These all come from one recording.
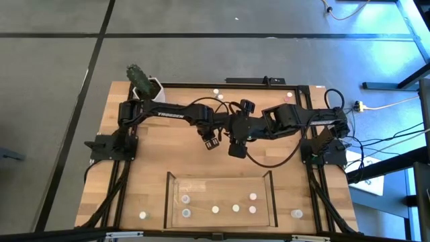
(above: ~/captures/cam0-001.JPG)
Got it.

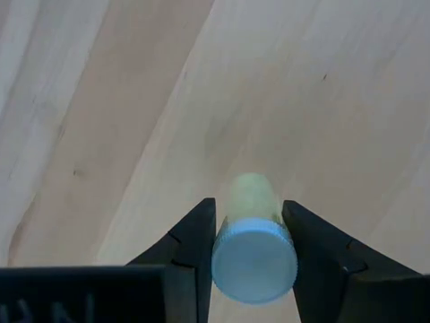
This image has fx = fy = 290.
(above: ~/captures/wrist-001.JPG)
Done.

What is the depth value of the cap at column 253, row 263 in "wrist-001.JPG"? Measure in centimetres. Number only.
8.2
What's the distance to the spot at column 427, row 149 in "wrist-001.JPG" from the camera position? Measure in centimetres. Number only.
15.4
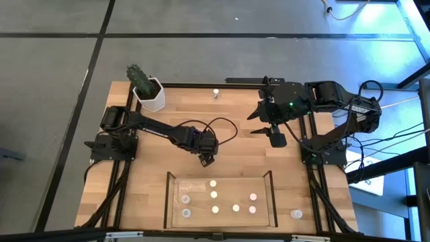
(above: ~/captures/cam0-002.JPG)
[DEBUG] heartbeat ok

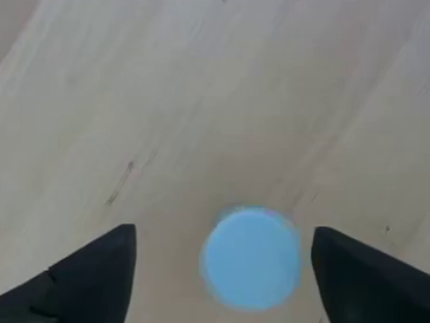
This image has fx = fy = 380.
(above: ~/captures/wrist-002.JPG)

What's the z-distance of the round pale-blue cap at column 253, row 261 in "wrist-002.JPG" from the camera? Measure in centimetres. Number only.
9.9
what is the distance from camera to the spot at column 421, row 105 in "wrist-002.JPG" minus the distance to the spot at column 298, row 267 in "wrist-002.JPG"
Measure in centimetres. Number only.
6.1
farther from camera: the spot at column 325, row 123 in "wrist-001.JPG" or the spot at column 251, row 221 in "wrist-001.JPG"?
spot at column 325, row 123 in "wrist-001.JPG"
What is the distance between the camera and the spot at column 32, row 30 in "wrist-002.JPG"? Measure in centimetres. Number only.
16.5
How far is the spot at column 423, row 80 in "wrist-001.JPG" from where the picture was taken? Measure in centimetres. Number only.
14.6
